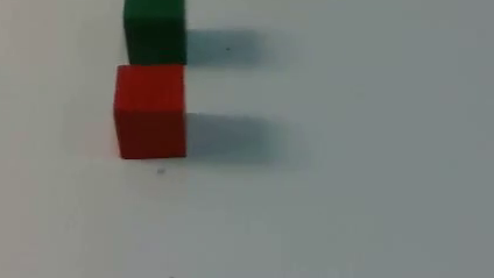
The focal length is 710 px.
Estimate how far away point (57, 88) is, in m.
0.589
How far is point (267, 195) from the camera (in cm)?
50.8
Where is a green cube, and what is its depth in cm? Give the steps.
Location: (154, 4)
Edge pixels: (124, 22), (184, 22)
Size in pixels = 184 − 124 = 60 px
Real size ≈ 4.7 cm
Distance from the camera = focal length × real size ÷ size in pixels = 710 × 4.7 ÷ 60 = 55.6 cm
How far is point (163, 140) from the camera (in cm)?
51.9
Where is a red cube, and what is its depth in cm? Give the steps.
Location: (149, 93)
Edge pixels: (150, 65), (150, 157)
Size in pixels = 157 − 65 = 92 px
Real size ≈ 6.8 cm
Distance from the camera = focal length × real size ÷ size in pixels = 710 × 6.8 ÷ 92 = 52.5 cm
